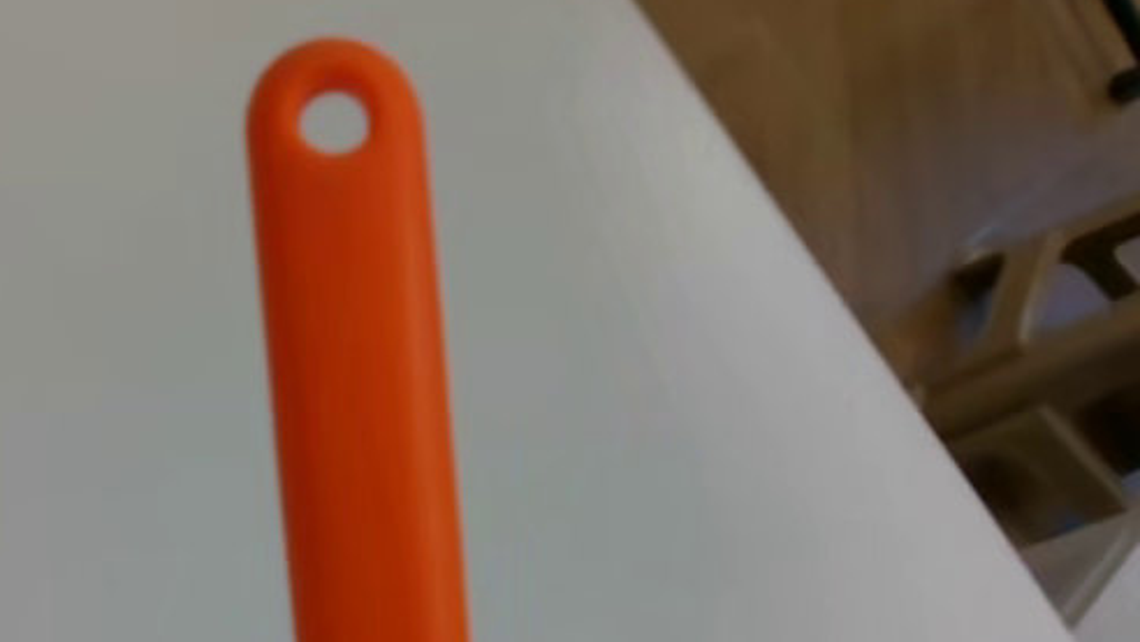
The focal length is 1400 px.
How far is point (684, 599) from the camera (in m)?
0.426
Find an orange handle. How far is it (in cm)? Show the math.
Pixel: (348, 286)
Edges: (288, 535), (456, 519)
Apparent size = sqrt((456 - 288)**2 + (535 - 519)**2) = 169 px
Actual size ~ 1.3 cm
Depth = focal length * actual size / apparent size = 1400 * 1.3 / 169 = 10.8 cm
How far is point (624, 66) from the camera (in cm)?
48.3
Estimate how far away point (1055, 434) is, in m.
1.501
